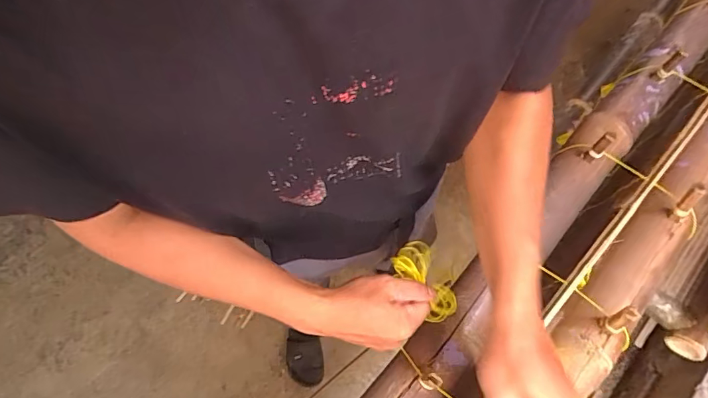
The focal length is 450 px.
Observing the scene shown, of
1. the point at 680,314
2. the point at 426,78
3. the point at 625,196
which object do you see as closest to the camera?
the point at 426,78

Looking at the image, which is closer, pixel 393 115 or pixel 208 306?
pixel 393 115

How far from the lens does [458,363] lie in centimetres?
51.0

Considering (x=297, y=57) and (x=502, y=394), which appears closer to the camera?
(x=297, y=57)

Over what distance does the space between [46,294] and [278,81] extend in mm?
1618

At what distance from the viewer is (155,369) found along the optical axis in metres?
1.43

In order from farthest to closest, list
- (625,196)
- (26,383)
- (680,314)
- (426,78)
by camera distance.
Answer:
(26,383) → (680,314) → (625,196) → (426,78)

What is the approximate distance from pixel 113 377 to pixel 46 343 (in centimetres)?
24.5

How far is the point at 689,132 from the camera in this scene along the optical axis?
1.965ft

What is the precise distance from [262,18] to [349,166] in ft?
0.60

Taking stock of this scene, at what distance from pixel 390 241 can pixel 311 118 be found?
0.41 m

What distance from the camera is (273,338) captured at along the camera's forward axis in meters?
1.45

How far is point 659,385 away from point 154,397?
4.780ft

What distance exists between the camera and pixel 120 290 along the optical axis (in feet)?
4.99

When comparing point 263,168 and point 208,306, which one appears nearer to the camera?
point 263,168

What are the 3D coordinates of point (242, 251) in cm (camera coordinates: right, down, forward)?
(-11.2, 5.3, 45.2)

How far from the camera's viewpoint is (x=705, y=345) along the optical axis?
1.06m

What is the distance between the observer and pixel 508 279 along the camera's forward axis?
1.316ft

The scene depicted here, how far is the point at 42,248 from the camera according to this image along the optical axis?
63.10 inches

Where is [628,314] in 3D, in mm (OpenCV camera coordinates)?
(289, 121, 477)

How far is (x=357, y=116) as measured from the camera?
1.068ft

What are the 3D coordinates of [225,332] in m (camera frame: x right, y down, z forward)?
(-0.411, 0.428, 1.448)

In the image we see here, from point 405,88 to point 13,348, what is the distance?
5.487 ft
